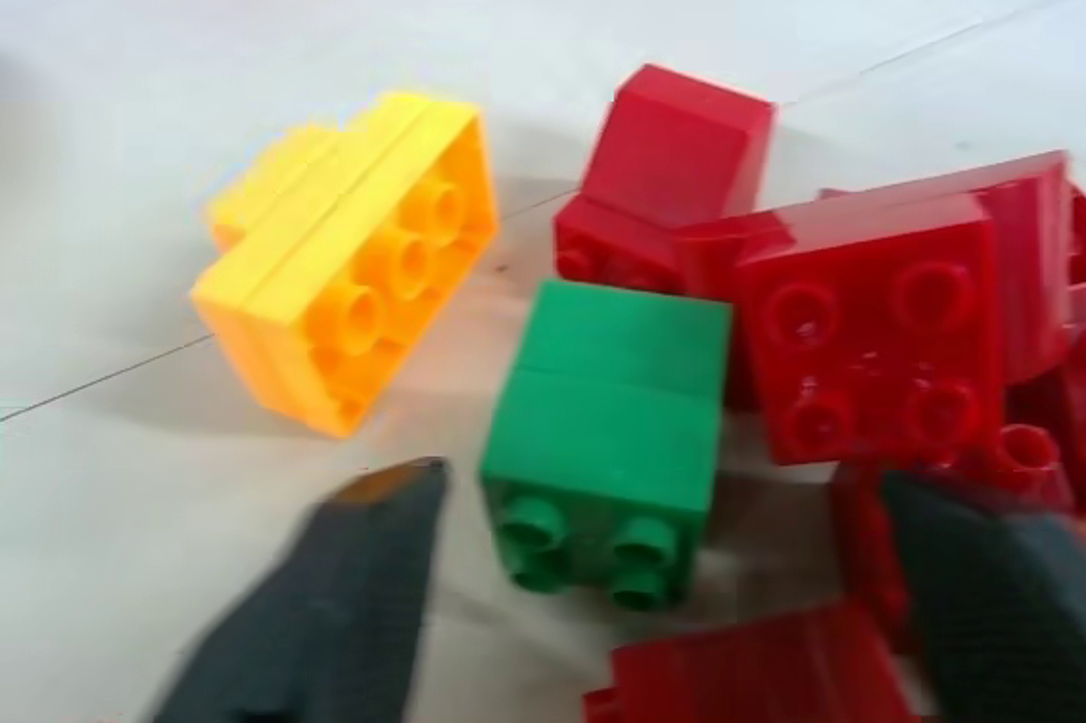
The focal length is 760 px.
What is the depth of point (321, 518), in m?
0.08
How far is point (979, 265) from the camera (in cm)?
8.9
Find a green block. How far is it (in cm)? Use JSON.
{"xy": [599, 463], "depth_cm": 10.2}
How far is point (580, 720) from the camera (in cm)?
10.9
